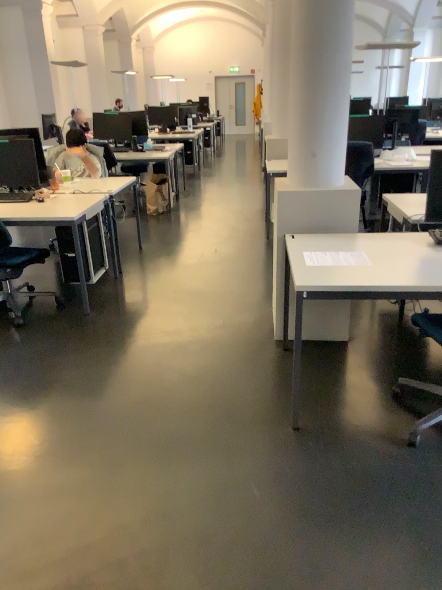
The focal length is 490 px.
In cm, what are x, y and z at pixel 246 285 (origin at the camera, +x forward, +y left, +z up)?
(406, -22, 2)

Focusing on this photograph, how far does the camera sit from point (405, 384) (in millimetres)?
2537

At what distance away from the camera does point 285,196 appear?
2.83m

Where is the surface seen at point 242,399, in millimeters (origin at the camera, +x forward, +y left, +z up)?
(2559, -114, -578)

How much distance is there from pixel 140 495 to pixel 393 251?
1635 mm

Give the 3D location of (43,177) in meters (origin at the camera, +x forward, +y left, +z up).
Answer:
(4.21, 1.52, 0.96)

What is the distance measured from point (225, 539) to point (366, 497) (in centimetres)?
58

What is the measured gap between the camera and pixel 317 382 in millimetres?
2672

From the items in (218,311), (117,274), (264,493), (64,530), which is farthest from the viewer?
(117,274)

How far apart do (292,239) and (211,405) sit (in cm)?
98

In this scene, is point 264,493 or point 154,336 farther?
point 154,336

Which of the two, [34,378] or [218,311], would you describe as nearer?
[34,378]

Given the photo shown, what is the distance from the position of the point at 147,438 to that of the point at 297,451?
691mm

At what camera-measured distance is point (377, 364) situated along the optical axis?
9.25 ft

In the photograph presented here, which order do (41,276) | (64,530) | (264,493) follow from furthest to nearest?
(41,276), (264,493), (64,530)

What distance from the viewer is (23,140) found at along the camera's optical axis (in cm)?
394

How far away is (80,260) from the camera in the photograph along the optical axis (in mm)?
3654

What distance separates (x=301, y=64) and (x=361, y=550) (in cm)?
233

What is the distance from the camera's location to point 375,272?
7.16 feet

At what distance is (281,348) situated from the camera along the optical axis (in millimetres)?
2979

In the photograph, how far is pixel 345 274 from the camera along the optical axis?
2156 mm

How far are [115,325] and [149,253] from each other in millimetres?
1671

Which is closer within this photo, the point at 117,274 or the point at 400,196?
the point at 400,196
